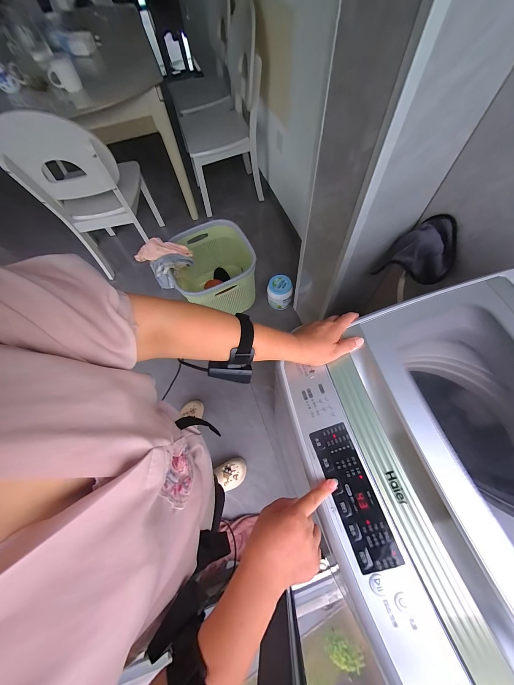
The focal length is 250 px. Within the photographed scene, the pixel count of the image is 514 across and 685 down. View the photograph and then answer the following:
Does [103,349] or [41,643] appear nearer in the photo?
[41,643]

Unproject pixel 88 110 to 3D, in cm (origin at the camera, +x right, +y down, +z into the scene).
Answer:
(-78.3, -107.7, 117.2)

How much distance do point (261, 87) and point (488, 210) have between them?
1.148m

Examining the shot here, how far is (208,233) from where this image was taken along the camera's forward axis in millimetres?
1298

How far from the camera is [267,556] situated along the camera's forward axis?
29.1cm

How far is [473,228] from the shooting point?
0.593m

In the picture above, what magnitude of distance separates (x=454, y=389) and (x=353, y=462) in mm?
444

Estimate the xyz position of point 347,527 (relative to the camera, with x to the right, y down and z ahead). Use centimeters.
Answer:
(12.3, 25.0, 34.0)

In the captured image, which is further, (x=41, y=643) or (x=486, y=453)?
(x=486, y=453)

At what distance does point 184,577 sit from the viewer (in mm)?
311

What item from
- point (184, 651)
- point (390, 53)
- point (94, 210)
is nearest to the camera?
point (184, 651)

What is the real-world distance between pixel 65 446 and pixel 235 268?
4.763 ft

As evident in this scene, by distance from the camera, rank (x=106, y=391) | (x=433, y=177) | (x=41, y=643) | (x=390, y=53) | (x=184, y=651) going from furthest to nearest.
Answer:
(x=433, y=177) → (x=390, y=53) → (x=184, y=651) → (x=106, y=391) → (x=41, y=643)

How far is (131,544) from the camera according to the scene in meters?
0.191

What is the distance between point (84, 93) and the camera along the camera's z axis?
3.930ft

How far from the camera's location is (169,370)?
1.498 m

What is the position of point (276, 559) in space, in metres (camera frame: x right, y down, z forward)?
(0.022, 0.248, 0.287)

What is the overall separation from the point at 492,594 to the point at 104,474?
457 millimetres

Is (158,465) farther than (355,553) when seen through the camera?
No

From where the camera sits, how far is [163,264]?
3.824 ft

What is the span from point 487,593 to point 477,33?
30.15 inches

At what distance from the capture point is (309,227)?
2.913 feet

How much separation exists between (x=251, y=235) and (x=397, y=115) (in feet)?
4.130
